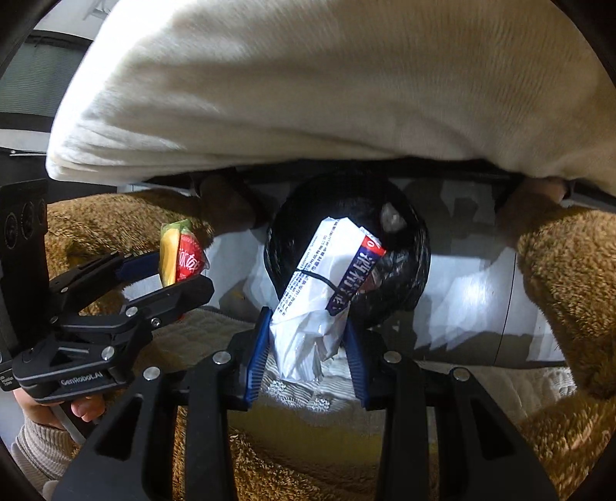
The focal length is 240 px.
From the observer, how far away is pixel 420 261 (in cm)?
28.7

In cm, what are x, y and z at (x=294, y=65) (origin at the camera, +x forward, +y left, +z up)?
(7.3, 0.4, 7.7)

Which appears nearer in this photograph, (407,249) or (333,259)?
(333,259)

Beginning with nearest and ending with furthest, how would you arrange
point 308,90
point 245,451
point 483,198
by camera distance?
1. point 308,90
2. point 245,451
3. point 483,198

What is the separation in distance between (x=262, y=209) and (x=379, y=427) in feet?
1.53

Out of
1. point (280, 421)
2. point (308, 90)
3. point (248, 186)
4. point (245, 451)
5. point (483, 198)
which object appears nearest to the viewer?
point (308, 90)

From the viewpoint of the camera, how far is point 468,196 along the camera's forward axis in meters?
0.36

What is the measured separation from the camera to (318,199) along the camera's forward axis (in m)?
0.40

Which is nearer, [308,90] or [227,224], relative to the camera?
[308,90]

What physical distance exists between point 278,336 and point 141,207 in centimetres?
31.0

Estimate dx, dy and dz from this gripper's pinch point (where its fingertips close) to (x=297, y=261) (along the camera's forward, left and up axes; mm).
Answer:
(301, 15, 27)

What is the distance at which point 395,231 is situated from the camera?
406 mm

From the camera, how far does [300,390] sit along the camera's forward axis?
0.26 m

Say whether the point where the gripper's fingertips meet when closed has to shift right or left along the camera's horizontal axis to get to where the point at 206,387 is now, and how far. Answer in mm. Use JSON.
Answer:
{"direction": "left", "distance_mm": 31}

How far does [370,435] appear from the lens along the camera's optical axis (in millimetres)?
181

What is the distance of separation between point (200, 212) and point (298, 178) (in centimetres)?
22.0

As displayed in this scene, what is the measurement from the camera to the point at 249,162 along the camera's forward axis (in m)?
0.19

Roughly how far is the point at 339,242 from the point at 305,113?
0.237 feet

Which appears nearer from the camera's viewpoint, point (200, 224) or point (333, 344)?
point (333, 344)

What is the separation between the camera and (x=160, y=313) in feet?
0.31

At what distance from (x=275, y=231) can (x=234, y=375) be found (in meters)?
0.31

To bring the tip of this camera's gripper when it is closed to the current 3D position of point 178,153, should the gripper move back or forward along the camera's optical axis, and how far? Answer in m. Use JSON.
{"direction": "forward", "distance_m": 0.023}

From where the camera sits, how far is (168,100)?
8.9 cm

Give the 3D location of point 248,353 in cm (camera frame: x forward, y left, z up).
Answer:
(8.0, 2.1, -3.6)

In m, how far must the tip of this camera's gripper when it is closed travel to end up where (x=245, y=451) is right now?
0.14

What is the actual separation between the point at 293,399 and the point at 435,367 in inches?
8.57

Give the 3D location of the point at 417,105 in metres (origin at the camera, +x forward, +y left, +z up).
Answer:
(0.091, -0.057, 0.076)
